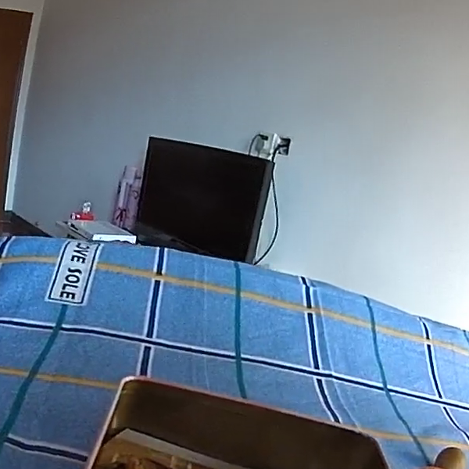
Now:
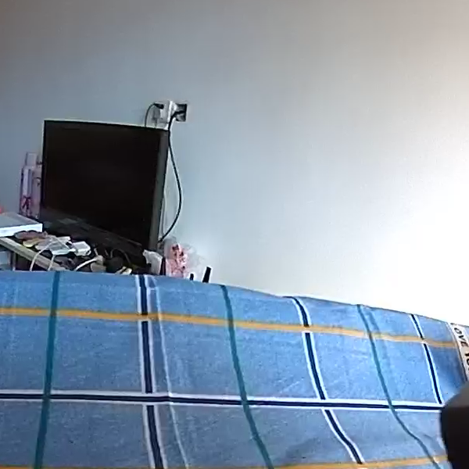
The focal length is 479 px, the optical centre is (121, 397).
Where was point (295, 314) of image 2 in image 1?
[420, 328]
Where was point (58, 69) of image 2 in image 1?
[163, 90]
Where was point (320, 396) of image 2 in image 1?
[438, 395]
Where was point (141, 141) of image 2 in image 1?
[244, 169]
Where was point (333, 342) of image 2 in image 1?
[447, 355]
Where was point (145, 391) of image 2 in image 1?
[314, 367]
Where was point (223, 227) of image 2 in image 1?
[314, 260]
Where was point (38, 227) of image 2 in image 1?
[132, 238]
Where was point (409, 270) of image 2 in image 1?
out of view
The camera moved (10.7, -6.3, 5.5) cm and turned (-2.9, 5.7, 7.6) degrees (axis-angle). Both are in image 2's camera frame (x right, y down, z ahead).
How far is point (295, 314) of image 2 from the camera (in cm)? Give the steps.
Match in image 1: (420, 328)
Lens distortion: too large to triangulate
Depth by eye ≈ 42.4 cm
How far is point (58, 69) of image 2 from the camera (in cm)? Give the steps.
Match in image 1: (163, 90)
Lens distortion: too large to triangulate
Depth by eye ≈ 193.6 cm
